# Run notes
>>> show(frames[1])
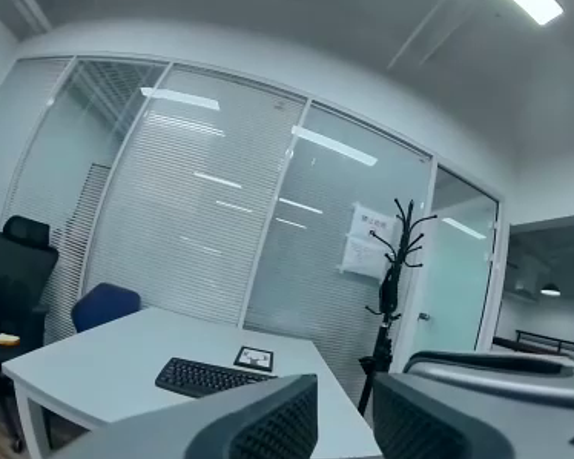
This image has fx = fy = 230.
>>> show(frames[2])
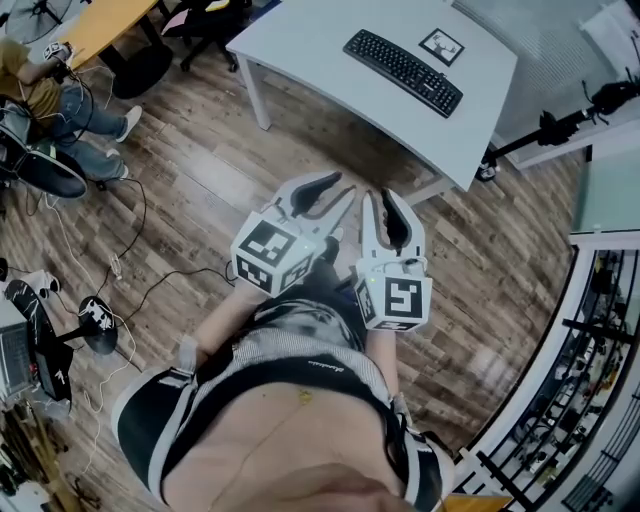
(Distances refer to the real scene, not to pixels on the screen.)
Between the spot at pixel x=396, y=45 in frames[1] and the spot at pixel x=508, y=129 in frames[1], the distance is 157 centimetres.
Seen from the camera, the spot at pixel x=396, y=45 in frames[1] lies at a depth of 178 centimetres.
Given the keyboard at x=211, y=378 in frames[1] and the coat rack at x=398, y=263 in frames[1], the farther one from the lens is the coat rack.
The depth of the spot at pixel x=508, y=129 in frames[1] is 178 centimetres.
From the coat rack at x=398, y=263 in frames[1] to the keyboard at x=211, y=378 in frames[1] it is 106 centimetres.
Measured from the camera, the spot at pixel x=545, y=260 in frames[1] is 283 centimetres away.
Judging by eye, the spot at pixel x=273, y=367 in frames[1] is 85 centimetres from the camera.
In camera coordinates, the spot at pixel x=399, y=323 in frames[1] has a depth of 139 centimetres.
